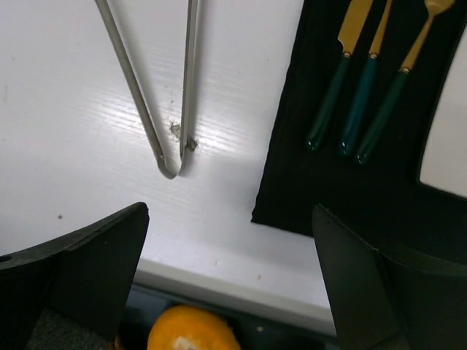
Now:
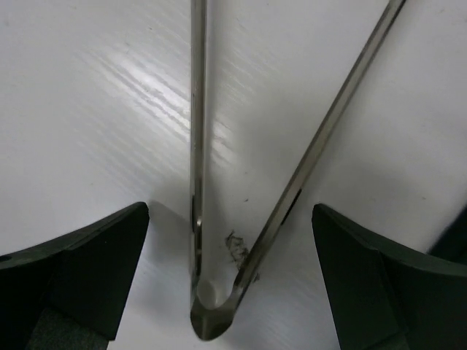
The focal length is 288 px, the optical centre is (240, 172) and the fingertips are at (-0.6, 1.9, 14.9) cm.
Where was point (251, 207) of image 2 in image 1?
[176, 104]
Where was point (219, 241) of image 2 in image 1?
[167, 131]
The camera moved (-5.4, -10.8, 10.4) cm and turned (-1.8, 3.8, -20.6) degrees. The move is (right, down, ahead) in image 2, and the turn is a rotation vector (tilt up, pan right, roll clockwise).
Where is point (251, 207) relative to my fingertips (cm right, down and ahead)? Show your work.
Same point in image 1: (176, 104)
Lens distortion: small
Without the rotation = (176, 104) rotated by (1.8, -3.8, 20.6) degrees = (186, 71)
Parallax in y = 71 - 207 = -136 px
Pixels from centre = 71 - 172 = -101 px
Depth = (focal length × move down - pixels from centre × move ahead) / parallax = (288 × (-10.8) - (-101) × 10.4) / (-136) = (-3110.4 - (-1050.4)) / (-136) = -2060 / (-136) = 15.1 cm
Right of the camera = (x - centre x) × depth / focal length = (251 - 240) × 15.1 / 288 = 0.6 cm
Down from the camera = (y - centre y) × depth / focal length = (207 - 172) × 15.1 / 288 = 1.8 cm
Offset = (right, down, depth) - fingertips = (0.6, 1.8, 15.1) - (-0.6, 1.9, 14.9) = (1.2, -0.1, 0.2) cm
Between the fingers? yes
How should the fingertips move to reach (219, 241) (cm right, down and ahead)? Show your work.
Same point in image 1: (167, 131)
Lens distortion: small
Without the rotation = (167, 131) rotated by (1.8, -3.8, 20.6) degrees = (168, 94)
Parallax in y = 94 - 241 = -147 px
Pixels from centre = 94 - 172 = -78 px
Depth = (focal length × move down - pixels from centre × move ahead) / parallax = (288 × (-10.8) - (-78) × 10.4) / (-147) = (-3110.4 - (-811.2)) / (-147) = -2299.2 / (-147) = 15.6 cm
Right of the camera = (x - centre x) × depth / focal length = (219 - 240) × 15.6 / 288 = -1.1 cm
Down from the camera = (y - centre y) × depth / focal length = (241 - 172) × 15.6 / 288 = 3.7 cm
Offset = (right, down, depth) - fingertips = (-1.1, 3.7, 15.6) - (-0.6, 1.9, 14.9) = (-0.5, 1.8, 0.7) cm
Between the fingers? maybe
